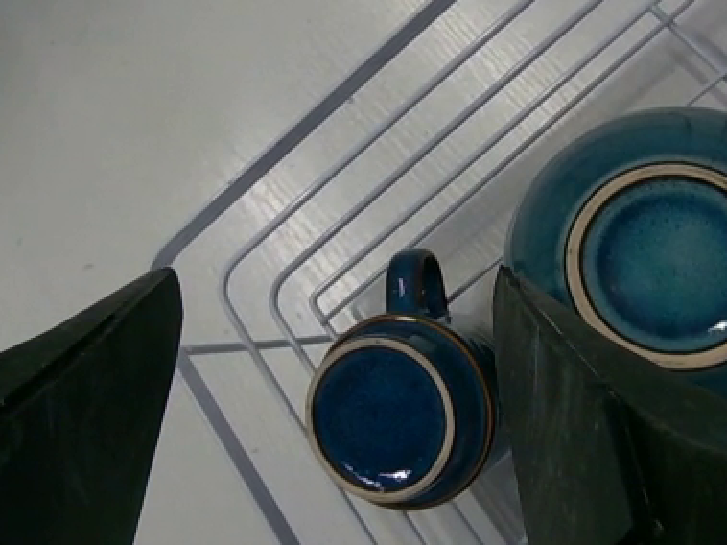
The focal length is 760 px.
Query: Direction in the image for moving the small dark-blue mug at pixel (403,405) to the glossy teal bowl at pixel (683,227)? Answer up or down.
Result: up
Query: For the small dark-blue mug to end up at the glossy teal bowl at pixel (683,227), does it shift right or left?
Result: right
